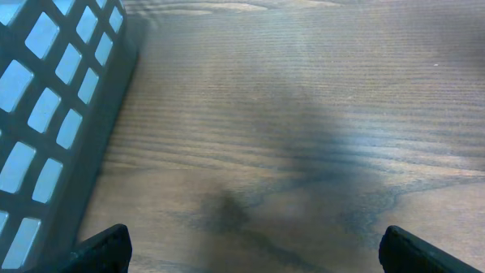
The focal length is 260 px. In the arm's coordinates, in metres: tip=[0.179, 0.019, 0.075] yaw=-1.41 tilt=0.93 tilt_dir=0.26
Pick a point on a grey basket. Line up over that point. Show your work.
Grey basket: at (65, 55)
Where the gripper would land: (268, 257)
Gap right in the picture ≈ -0.120 m
Gap up in the picture ≈ 0.111 m
Picture right, in the arm's axes = (cos(yaw), sin(yaw)) = (cos(-1.41), sin(-1.41)) = (0.160, -0.987)
Picture up, in the arm's axes = (-sin(yaw), cos(yaw)) = (0.987, 0.160)
Move = gap right × picture right + gap up × picture up = -0.120 × (0.160, -0.987) + 0.111 × (0.987, 0.160) = (0.090, 0.136) m
Target = tip + move = (0.179, 0.019) + (0.090, 0.136) = (0.269, 0.155) m
Length of the move = √(0.090² + 0.136²) = 0.163 m
Lined up before moving (within 0.02 m)? 0.163 ≥ 0.02, so no
